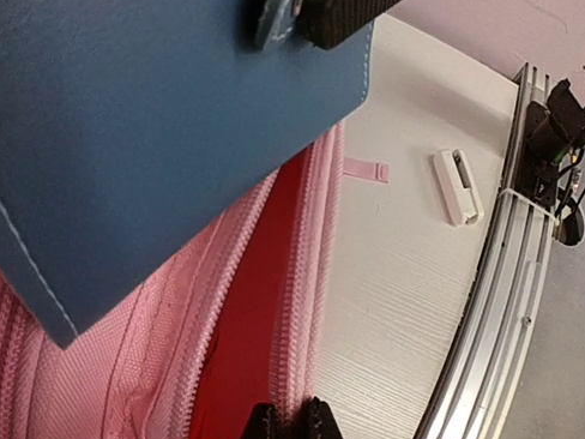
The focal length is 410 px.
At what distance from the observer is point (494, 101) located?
0.600 metres

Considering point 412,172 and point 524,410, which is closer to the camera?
point 524,410

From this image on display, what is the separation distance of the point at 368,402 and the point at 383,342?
6.7 centimetres

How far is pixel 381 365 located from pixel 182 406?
0.370m

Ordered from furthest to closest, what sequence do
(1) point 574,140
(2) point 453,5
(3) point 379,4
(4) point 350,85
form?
(2) point 453,5
(1) point 574,140
(4) point 350,85
(3) point 379,4

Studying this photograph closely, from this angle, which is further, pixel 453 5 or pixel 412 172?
pixel 453 5

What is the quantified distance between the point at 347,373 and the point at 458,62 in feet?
1.750

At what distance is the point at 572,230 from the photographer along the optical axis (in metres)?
0.507

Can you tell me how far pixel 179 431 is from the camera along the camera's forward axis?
0.081 m

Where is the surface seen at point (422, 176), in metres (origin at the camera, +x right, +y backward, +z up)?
(0.171, -0.516, 0.055)

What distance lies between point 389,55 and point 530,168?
0.282 m

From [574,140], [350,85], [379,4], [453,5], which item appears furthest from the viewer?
[453,5]

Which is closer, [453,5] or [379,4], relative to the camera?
[379,4]

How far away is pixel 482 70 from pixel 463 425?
56.5 cm

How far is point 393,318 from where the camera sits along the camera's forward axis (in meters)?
0.434

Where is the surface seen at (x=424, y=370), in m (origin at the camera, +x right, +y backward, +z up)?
(0.145, -0.414, -0.166)

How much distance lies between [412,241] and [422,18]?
433 mm

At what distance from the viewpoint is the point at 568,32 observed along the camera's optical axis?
1.751 ft

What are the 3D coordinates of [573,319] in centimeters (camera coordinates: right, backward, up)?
(38.1, -45.3, -13.8)

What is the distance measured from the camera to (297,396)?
0.087m

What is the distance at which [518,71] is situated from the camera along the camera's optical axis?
642 millimetres

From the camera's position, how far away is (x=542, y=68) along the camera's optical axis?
2.017 feet

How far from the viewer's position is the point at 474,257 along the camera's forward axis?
478mm
